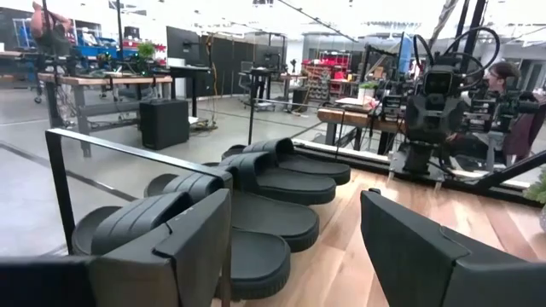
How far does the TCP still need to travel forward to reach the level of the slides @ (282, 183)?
Approx. 30.9 cm.
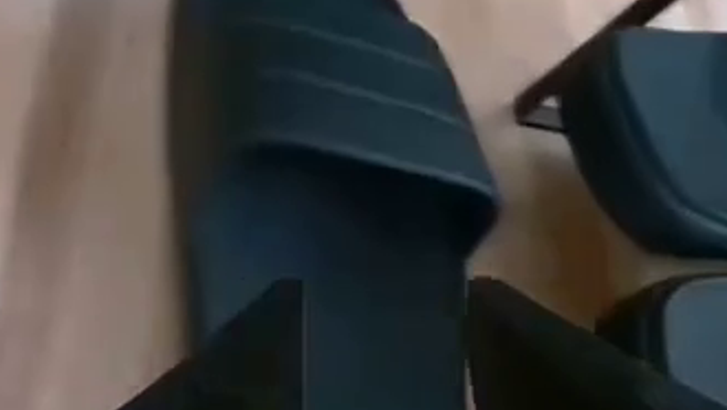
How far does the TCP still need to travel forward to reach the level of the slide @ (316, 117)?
Approx. 8.3 cm.
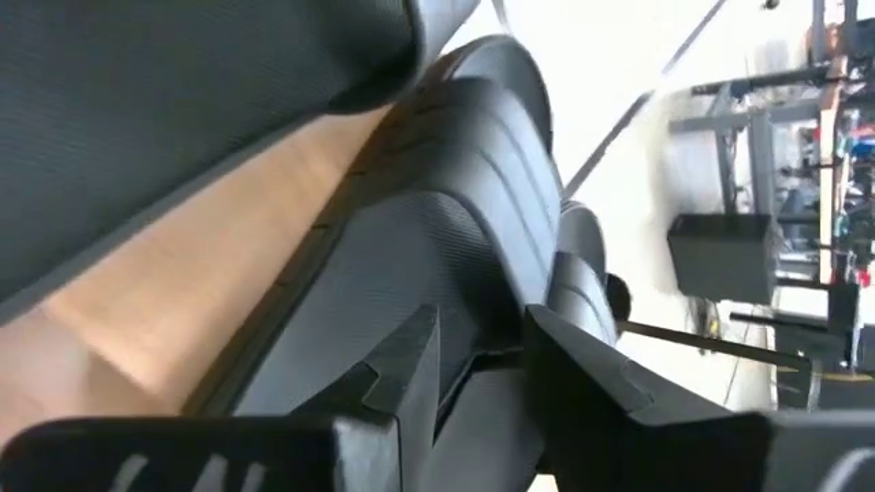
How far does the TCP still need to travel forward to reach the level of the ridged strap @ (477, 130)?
Approx. 7.2 cm.
